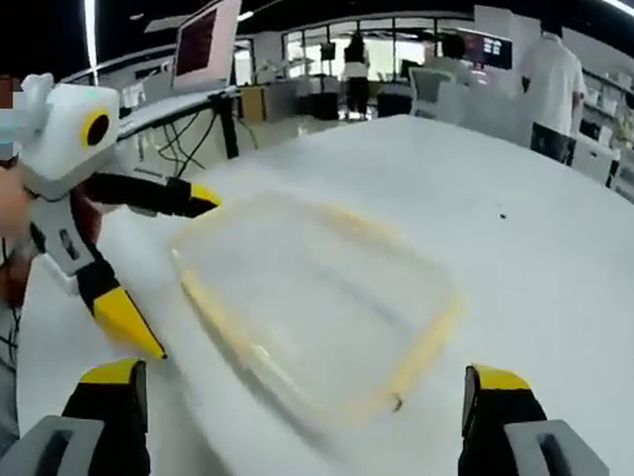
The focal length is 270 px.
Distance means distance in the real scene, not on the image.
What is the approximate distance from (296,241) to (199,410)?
0.20 meters

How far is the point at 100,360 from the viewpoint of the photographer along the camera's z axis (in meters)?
0.16

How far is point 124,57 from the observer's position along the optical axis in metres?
3.48

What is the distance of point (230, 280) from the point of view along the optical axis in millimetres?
250

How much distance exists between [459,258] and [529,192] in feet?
1.07

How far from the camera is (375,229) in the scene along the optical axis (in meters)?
0.31

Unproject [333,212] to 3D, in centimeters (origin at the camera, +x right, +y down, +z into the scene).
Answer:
(2.1, -3.2, 34.8)

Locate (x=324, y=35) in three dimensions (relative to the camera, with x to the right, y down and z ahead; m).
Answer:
(0.228, -4.215, 4.572)

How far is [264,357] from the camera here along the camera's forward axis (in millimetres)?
181

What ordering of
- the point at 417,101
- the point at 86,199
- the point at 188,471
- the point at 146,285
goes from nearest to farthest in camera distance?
1. the point at 188,471
2. the point at 86,199
3. the point at 146,285
4. the point at 417,101

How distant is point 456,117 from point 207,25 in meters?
1.08

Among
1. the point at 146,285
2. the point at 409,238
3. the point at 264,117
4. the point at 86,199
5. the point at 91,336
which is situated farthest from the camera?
the point at 264,117

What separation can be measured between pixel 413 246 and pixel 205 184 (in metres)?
0.36

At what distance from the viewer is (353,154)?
0.55m

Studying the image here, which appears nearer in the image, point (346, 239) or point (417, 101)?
point (346, 239)

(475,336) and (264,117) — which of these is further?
(264,117)

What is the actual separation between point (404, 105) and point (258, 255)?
382.6cm

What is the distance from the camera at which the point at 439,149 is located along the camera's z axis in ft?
1.95

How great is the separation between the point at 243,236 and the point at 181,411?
20.9 cm

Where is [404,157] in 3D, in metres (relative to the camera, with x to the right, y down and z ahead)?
(0.184, -0.169, 0.537)

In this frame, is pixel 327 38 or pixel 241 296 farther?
pixel 327 38

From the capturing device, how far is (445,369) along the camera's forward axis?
0.16 m

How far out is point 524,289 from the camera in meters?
0.22
